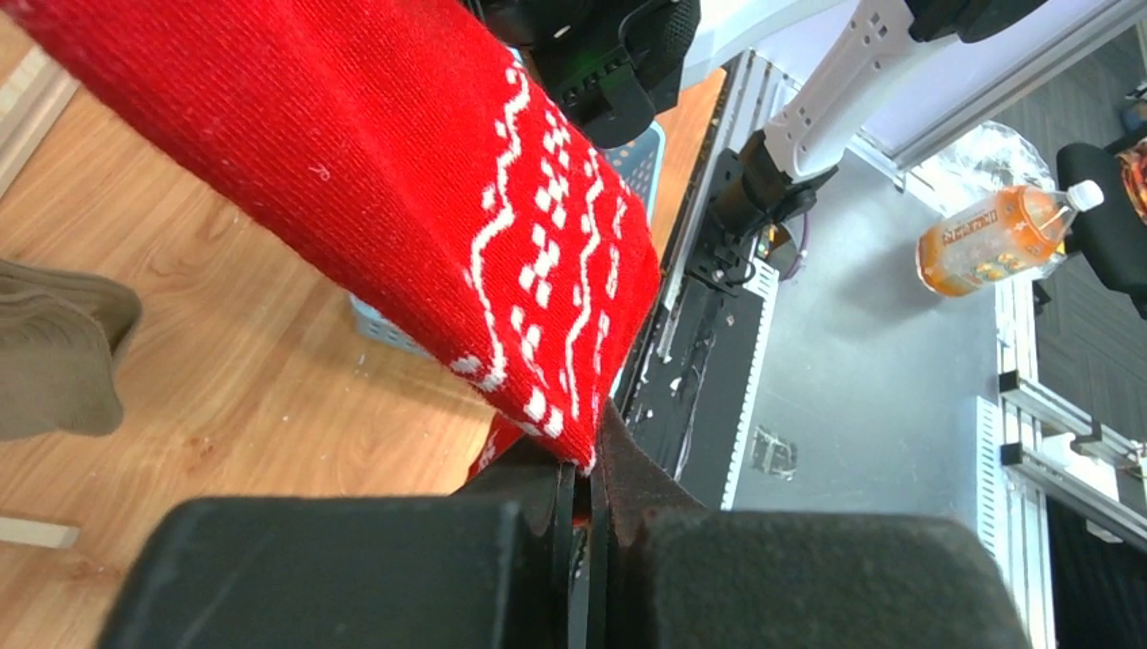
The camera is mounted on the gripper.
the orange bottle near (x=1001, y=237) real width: 10.2cm
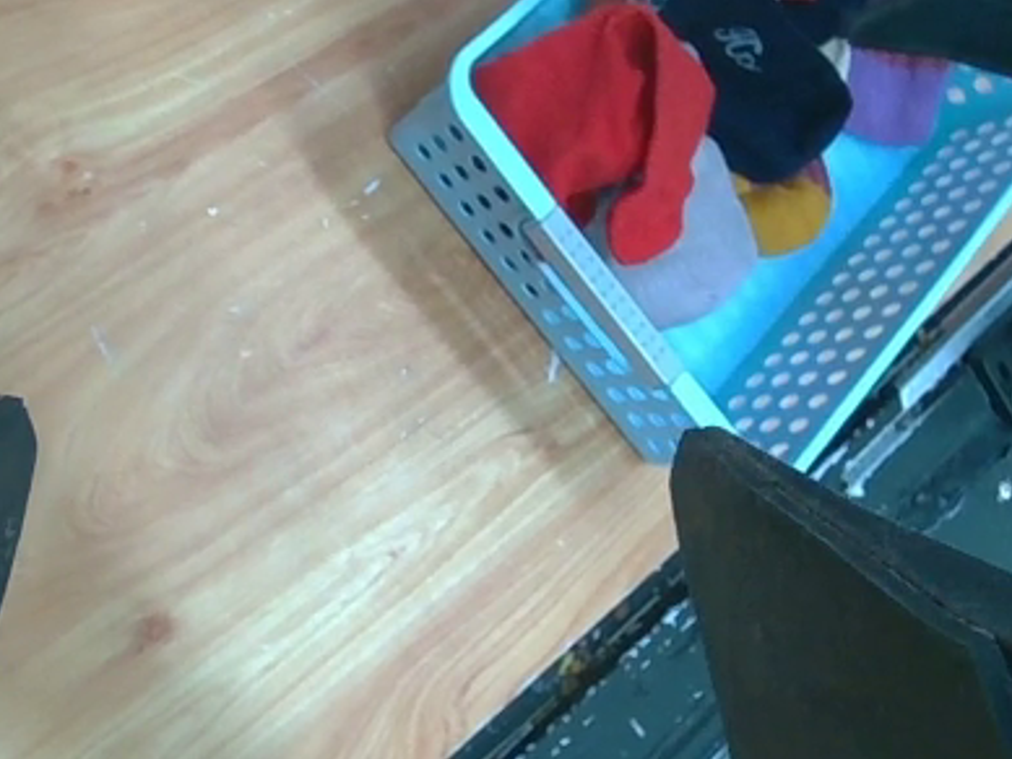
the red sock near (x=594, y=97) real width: 7.4cm
